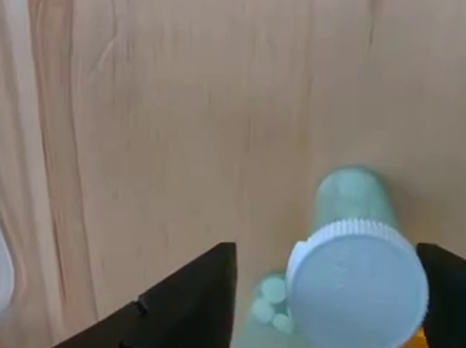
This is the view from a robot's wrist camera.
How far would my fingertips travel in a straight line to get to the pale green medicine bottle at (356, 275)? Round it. My estimate: 0.03 m.
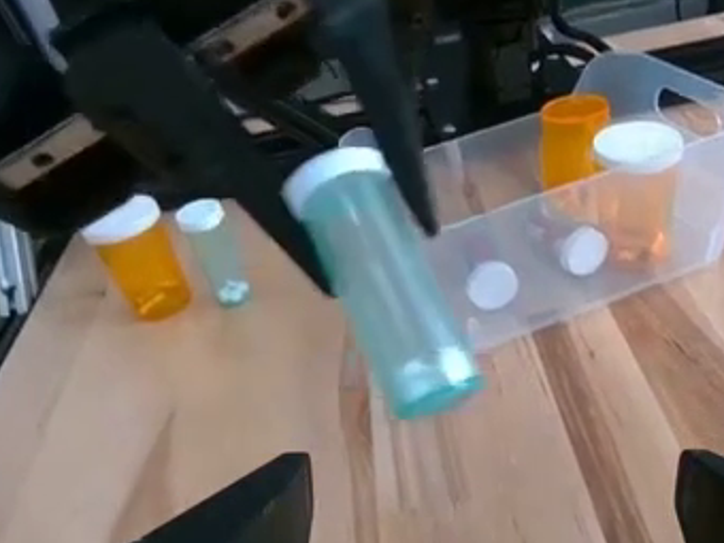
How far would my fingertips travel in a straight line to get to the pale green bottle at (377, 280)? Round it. My estimate: 0.07 m.
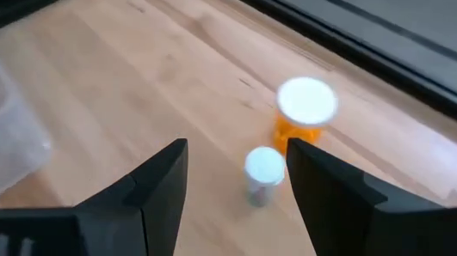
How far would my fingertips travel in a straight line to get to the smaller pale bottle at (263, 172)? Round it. My estimate: 0.08 m.
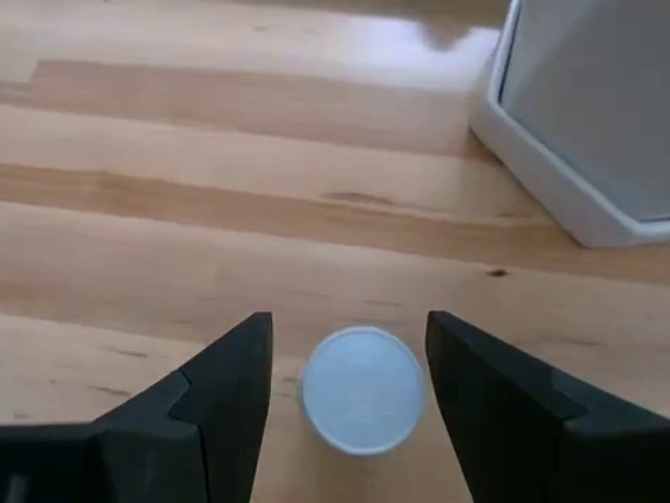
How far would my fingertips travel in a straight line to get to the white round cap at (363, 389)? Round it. My estimate: 0.02 m.
